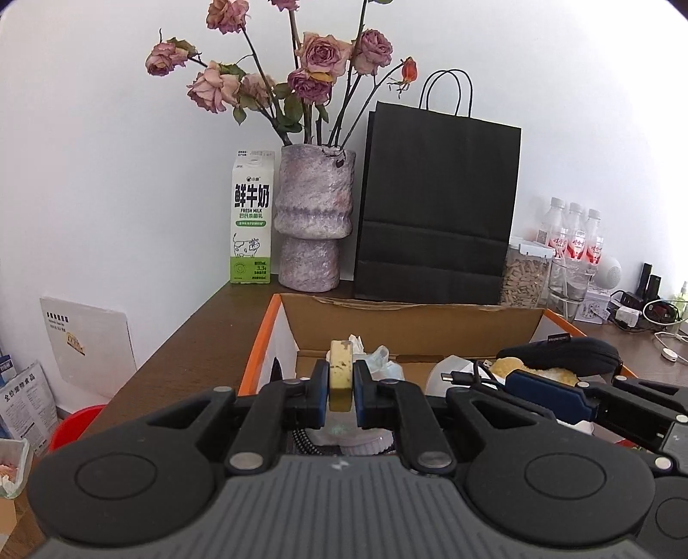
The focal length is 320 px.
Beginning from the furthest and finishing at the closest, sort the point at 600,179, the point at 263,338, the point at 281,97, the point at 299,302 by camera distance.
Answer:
the point at 600,179, the point at 281,97, the point at 299,302, the point at 263,338

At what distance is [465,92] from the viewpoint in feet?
1.684

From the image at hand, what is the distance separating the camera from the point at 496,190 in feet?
1.533

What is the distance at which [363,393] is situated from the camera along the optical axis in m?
0.102

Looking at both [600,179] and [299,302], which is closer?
[299,302]

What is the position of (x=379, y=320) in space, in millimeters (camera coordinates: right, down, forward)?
(41, 34, 338)

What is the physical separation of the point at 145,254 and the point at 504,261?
29.77 inches

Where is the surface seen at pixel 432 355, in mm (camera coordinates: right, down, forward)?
(106, 79, 359)

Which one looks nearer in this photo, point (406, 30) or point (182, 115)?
point (406, 30)

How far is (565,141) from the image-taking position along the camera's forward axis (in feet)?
1.726

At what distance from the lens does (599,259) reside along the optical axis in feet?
1.861

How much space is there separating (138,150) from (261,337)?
2.059 feet

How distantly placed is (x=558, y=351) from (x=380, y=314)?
185 millimetres

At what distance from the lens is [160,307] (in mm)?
691

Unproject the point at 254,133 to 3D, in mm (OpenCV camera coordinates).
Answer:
(-171, -303, 563)

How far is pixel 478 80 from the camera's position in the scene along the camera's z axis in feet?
1.650

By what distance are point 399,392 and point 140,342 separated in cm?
84.8

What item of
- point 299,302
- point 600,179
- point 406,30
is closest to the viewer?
point 299,302

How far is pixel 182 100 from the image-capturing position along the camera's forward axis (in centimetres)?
53.8

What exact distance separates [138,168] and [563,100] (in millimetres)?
969

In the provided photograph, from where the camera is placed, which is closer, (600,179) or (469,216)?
(469,216)

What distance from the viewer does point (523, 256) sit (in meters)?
0.506

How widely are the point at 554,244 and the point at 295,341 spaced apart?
0.541 meters
